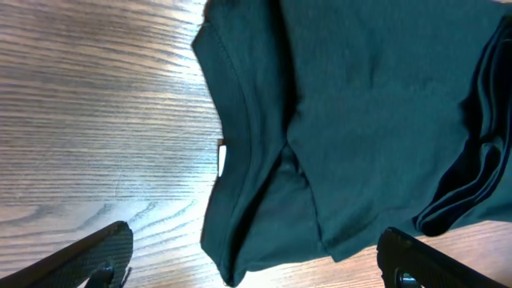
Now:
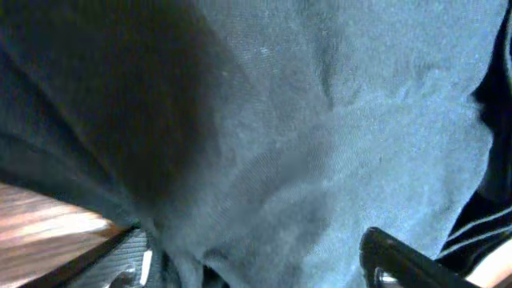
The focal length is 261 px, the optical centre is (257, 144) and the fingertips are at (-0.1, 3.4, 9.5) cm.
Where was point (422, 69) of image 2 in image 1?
[426, 80]
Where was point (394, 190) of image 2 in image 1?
[399, 149]
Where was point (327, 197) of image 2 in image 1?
[359, 138]
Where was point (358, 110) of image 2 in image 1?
[385, 93]
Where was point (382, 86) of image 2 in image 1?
[400, 83]
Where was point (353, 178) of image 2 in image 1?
[375, 133]
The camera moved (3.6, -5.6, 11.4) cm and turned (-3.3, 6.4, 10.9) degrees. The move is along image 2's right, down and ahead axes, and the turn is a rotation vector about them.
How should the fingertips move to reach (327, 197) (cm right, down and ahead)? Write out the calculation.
Same point in image 1: (359, 138)
Lens distortion: small
With the camera's turn undone = (359, 138) rotated by (3.3, -6.4, -10.9) degrees = (323, 108)
Shift in y = 108 - 197 = -89 px
Pixels from centre = 108 - 144 = -36 px
Depth = (focal length * move down - pixels from centre * move ahead) / shift = (261 * (-5.6) - (-36) * 11.4) / (-89) = (-1461.6 - (-410.4)) / (-89) = -1051.2 / (-89) = 11.8 cm
Right of the camera = (x - centre x) * depth / focal length = (327 - 257) * 11.8 / 261 = 3.2 cm
Down from the camera = (y - centre y) * depth / focal length = (197 - 144) * 11.8 / 261 = 2.4 cm
From the fingertips = (right, down, depth) - fingertips = (3.2, 2.4, 11.8) - (-0.1, 3.4, 9.5) = (3.3, -1.0, 2.3) cm
Between the fingers? no
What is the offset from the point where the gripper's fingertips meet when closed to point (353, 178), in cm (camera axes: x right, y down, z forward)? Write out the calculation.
Same point in image 1: (375, 133)
Lens distortion: small
With the camera's turn undone = (375, 133) rotated by (3.3, -6.4, -10.9) degrees = (337, 100)
Shift in y = 100 - 178 = -78 px
Pixels from centre = 100 - 144 = -44 px
Depth = (focal length * move down - pixels from centre * move ahead) / shift = (261 * (-5.6) - (-44) * 11.4) / (-78) = (-1461.6 - (-501.6)) / (-78) = -960 / (-78) = 12.3 cm
Right of the camera = (x - centre x) * depth / focal length = (353 - 257) * 12.3 / 261 = 4.5 cm
Down from the camera = (y - centre y) * depth / focal length = (178 - 144) * 12.3 / 261 = 1.6 cm
From the fingertips = (right, down, depth) - fingertips = (4.5, 1.6, 12.3) - (-0.1, 3.4, 9.5) = (4.6, -1.8, 2.8) cm
Between the fingers? no
